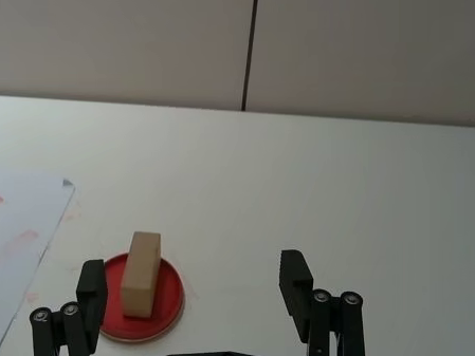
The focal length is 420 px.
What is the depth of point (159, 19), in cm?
41.9
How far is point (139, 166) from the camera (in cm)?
39.7
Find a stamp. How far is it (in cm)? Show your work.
Location: (142, 273)
Endpoints: (134, 317), (147, 232)
Size in the image = sqrt((147 - 134)^2 + (317 - 232)^2) = 86 px
Actual size: about 5.4 cm
Distance = focal length * actual size / size in the image = 420 * 5.4 / 86 = 26.4 cm
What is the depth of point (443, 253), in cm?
32.3
